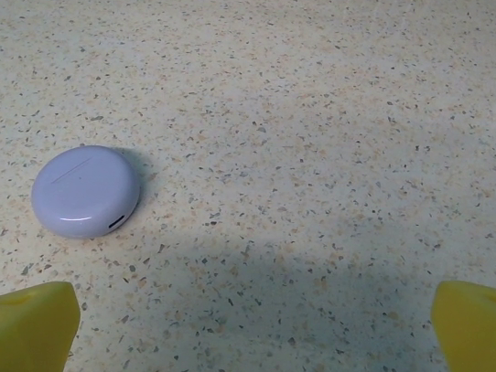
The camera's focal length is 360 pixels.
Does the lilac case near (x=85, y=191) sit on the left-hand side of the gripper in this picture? Yes.
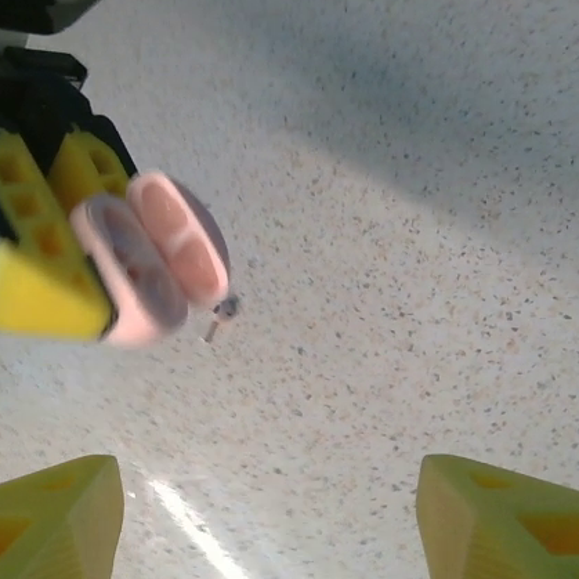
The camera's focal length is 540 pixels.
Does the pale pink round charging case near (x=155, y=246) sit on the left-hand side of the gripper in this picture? Yes.
